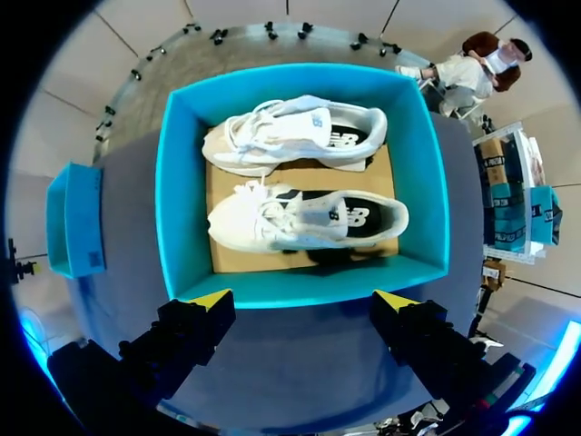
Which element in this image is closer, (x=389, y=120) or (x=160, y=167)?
(x=160, y=167)

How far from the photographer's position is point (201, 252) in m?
0.285

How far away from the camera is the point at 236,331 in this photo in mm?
333

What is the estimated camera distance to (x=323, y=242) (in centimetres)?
22.4

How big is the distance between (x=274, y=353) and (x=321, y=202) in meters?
0.333

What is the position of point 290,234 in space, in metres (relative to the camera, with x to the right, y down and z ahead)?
(-0.014, 0.013, 0.225)

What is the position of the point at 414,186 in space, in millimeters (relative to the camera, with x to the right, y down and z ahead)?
(179, -60, 266)

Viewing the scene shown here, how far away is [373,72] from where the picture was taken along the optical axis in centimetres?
19.4

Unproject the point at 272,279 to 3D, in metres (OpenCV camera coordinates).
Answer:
(-0.046, 0.084, 0.278)

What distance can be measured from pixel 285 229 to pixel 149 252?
34.1 cm

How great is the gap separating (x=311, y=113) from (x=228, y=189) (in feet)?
0.634

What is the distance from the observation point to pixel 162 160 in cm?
18.8

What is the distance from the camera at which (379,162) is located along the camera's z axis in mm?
330

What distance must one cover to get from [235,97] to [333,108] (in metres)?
0.151

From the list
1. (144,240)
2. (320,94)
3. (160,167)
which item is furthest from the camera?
(144,240)

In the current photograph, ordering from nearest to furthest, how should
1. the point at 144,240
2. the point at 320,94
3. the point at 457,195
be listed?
1. the point at 320,94
2. the point at 144,240
3. the point at 457,195

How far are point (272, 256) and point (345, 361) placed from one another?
0.972ft

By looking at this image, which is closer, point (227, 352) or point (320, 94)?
point (320, 94)

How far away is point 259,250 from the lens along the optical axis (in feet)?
0.868

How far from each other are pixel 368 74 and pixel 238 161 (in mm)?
233

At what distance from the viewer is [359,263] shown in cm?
31.1

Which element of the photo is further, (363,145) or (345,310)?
(345,310)

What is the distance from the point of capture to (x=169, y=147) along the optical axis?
0.652 ft
